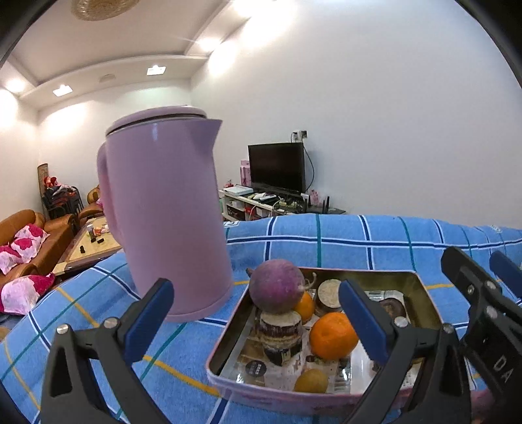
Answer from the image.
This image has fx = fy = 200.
Input: Rebuilding this photo as paper cutout layers, should the tall pink kettle be placed behind the TV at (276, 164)?
Options: yes | no
Output: no
Input: Turn the picture a quarter turn counterclockwise: would the tall pink kettle be below or above the TV?
Options: below | above
Output: below
Input: Is a small cleared corner of the counter enough for the TV if it's enough for the tall pink kettle?
Options: yes | no
Output: no
Input: If a sorter got both items wrong, which would it have put in the 'large' bin: the TV or the tall pink kettle?
Options: the TV | the tall pink kettle
Output: the tall pink kettle
Input: If this photo were cut into a left photo and a right photo, which one, left or right, would the tall pink kettle mostly fit into?
Options: right | left
Output: left
Input: Treating the picture as a map oriented with south at the top, which is further south: the tall pink kettle or the small yellow fruit at (312, 380)?
Options: the small yellow fruit | the tall pink kettle
Output: the tall pink kettle
